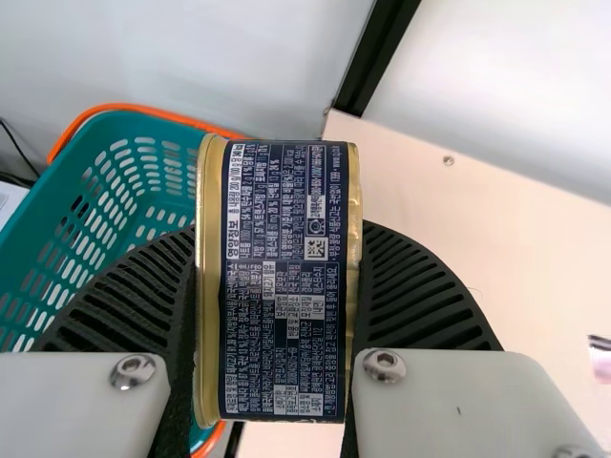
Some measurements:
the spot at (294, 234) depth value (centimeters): 11
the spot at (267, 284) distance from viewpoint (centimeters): 11
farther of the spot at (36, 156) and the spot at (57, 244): spot at (36, 156)
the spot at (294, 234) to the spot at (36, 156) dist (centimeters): 98
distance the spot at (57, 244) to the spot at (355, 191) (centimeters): 45
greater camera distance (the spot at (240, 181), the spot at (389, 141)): spot at (389, 141)
